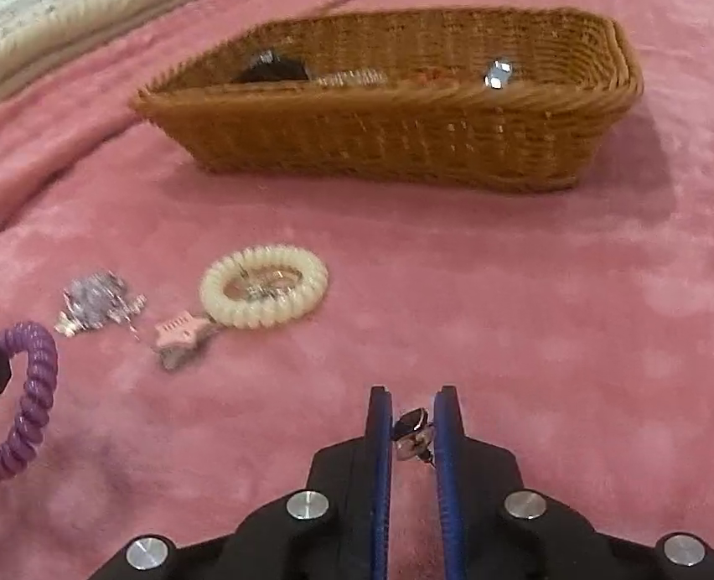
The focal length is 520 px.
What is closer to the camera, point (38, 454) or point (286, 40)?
point (38, 454)

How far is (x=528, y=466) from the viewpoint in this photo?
136mm

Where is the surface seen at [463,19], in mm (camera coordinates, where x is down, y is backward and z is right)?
(-199, -338, 74)

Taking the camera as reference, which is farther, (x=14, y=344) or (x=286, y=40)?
(x=286, y=40)

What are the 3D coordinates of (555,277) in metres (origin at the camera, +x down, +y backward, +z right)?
(-0.005, -0.192, 0.077)

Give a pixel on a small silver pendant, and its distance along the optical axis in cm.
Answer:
[411, 432], 14.9 cm

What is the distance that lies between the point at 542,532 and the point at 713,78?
435 millimetres

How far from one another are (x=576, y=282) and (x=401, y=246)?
0.251ft

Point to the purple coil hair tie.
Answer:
[13,403]

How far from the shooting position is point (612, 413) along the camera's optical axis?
14.2 centimetres

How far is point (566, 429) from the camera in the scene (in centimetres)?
14.2

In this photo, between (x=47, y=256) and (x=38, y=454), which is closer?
(x=38, y=454)

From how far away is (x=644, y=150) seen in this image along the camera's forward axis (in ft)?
0.839

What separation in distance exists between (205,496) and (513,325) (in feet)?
0.391

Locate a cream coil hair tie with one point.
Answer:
[264, 286]

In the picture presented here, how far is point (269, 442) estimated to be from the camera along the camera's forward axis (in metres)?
0.158

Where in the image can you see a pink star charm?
(180, 334)

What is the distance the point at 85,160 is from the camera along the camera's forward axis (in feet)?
1.227

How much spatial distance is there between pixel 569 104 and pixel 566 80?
164 mm

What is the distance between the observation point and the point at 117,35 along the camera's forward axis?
605 millimetres

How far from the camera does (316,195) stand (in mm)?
269
